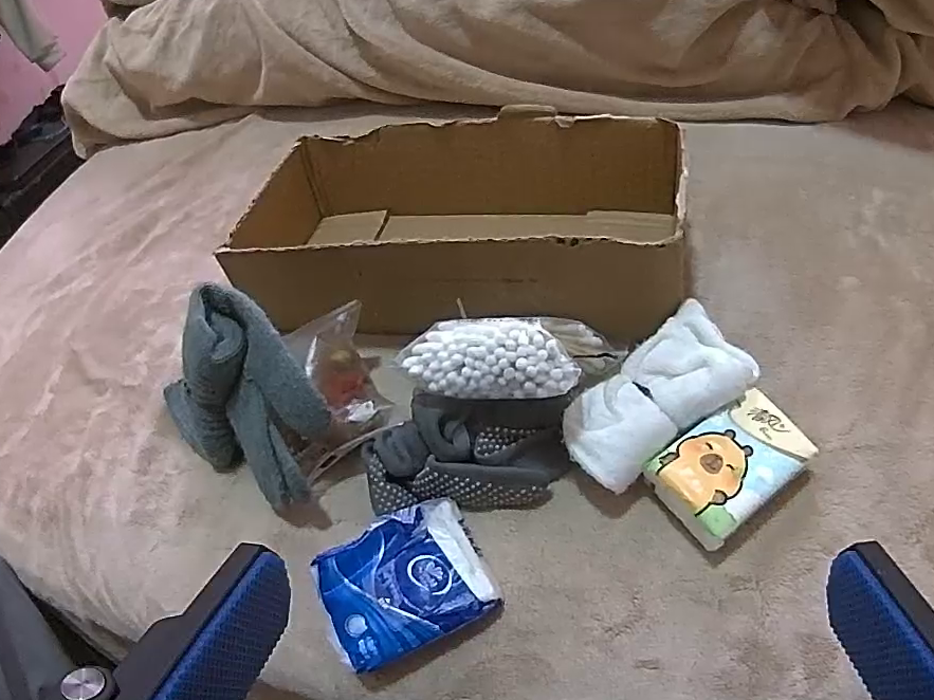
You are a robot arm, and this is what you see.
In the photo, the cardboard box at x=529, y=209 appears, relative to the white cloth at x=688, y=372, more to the left.
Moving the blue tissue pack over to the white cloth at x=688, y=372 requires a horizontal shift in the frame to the right.
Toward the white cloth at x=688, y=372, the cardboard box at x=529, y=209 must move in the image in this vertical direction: down.
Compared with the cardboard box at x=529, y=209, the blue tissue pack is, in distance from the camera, closer.
